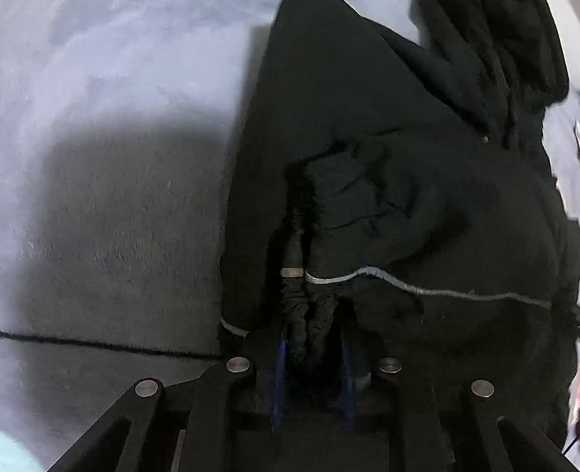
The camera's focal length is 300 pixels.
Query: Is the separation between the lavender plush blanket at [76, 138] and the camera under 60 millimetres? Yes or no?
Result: No.
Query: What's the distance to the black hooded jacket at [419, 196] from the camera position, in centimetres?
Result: I'd say 12.4 centimetres.
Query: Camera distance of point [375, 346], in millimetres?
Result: Point [375, 346] sits about 84 millimetres away.
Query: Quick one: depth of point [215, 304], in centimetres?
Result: Depth: 12.0 centimetres.
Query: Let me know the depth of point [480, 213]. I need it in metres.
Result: 0.121 metres from the camera.
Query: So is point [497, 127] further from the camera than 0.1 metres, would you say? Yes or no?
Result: Yes.
